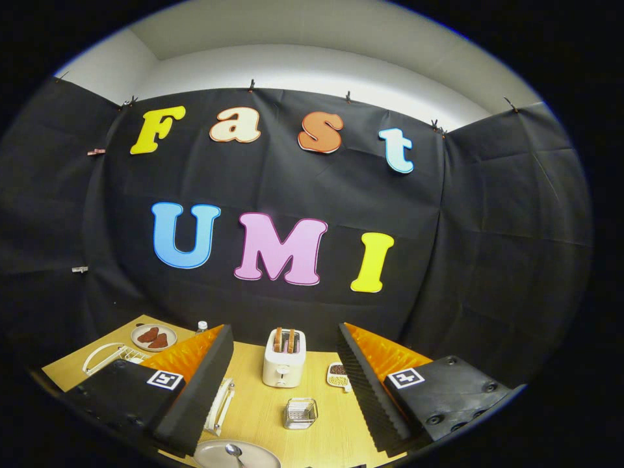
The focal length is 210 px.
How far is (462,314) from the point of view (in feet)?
2.32

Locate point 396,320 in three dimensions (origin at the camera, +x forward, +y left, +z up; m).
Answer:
(0.947, -0.443, -0.493)

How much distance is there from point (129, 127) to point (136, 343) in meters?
1.25

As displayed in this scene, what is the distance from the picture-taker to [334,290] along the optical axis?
2.896 ft

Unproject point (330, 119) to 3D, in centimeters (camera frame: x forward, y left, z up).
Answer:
(86.1, -10.2, 61.0)

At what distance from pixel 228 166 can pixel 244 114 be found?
319 mm

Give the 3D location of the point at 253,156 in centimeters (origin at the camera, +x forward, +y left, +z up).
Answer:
(81.8, 23.8, 37.5)

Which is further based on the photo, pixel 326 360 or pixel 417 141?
pixel 417 141

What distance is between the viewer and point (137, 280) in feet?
2.46

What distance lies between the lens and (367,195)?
2.929 feet

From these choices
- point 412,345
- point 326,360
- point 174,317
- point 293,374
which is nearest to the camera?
point 293,374

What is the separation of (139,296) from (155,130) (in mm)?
986

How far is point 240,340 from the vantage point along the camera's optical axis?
0.82 metres

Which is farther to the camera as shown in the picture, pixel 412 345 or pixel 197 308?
pixel 412 345

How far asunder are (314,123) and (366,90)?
18.61 inches

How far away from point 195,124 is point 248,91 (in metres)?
0.33

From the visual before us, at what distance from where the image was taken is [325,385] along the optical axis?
0.54 metres

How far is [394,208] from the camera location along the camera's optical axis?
91.4 cm

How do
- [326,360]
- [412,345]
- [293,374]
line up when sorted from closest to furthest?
[293,374] < [326,360] < [412,345]

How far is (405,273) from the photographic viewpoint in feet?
3.07

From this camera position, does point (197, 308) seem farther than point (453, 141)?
No

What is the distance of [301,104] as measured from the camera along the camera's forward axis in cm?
83.4

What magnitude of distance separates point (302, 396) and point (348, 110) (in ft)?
4.42
